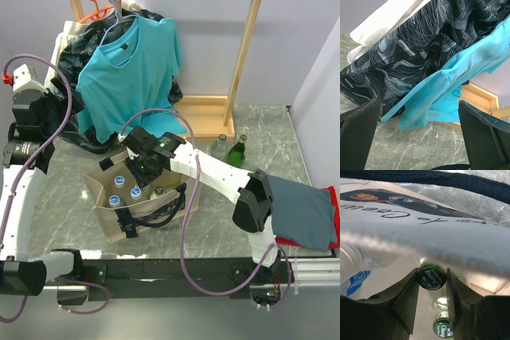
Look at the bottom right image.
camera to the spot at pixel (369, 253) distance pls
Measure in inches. 4.8
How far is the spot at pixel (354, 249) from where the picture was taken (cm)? 10.7
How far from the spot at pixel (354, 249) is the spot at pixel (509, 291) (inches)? 9.7
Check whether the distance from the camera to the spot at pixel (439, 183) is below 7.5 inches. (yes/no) yes
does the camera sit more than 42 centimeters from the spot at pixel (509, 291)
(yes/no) no
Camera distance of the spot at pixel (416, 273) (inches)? 5.1
